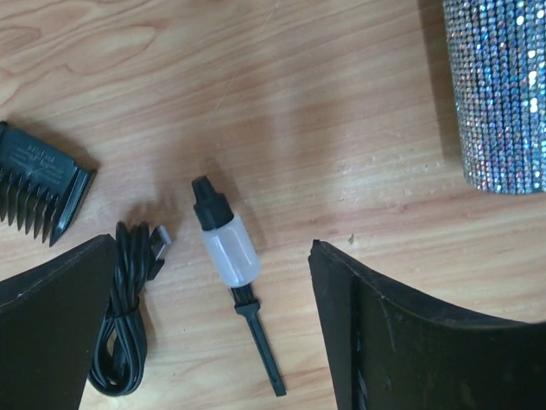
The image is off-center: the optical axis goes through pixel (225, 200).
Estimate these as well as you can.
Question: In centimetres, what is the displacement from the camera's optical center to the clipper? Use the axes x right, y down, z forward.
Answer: -9.1, -0.8, 17.5

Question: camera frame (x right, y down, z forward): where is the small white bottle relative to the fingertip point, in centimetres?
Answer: 0.6, -0.1, 1.8

